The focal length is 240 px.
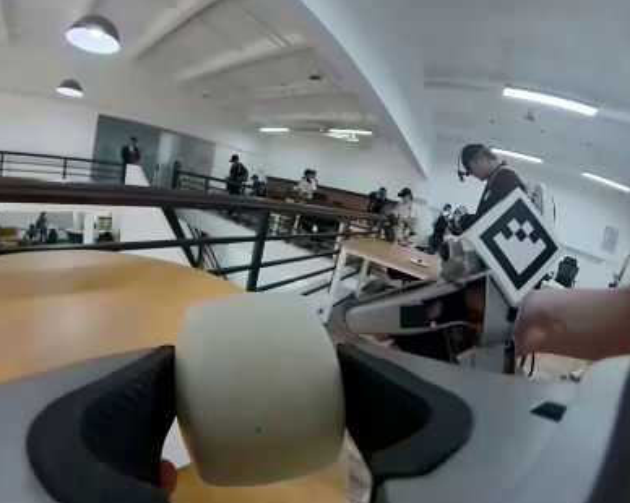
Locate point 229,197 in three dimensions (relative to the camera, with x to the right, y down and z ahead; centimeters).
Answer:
(-43.0, -27.8, 116.9)

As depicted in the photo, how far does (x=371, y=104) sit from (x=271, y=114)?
5.174 metres

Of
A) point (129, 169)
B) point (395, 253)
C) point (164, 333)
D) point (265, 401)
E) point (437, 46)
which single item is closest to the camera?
point (265, 401)

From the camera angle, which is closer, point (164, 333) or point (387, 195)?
point (164, 333)

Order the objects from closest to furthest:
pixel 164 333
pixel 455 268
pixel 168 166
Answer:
pixel 455 268, pixel 164 333, pixel 168 166

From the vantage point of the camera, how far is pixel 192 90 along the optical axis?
5.665 metres

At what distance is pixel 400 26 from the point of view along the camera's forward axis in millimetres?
2355

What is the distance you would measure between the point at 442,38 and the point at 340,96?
3.005m

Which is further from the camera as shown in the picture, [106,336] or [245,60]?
[245,60]

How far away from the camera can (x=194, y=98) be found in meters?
5.942

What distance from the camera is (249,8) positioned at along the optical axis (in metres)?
2.484

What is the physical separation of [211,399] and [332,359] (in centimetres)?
5.5

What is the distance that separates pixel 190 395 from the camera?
0.090m

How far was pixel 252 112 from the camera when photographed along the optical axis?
6605 mm

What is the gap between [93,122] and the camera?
394.3 cm

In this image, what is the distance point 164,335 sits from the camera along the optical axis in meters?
0.431

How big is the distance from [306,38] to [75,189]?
1718 mm

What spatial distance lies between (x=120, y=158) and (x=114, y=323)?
7220 millimetres

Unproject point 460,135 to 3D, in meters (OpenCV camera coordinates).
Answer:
(3.687, -2.701, 5.441)

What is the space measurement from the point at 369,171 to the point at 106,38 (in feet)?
20.115

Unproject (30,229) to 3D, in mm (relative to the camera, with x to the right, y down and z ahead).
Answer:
(-5527, -273, 2767)

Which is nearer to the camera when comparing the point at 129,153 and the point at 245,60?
the point at 245,60

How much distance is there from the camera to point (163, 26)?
283.3 centimetres
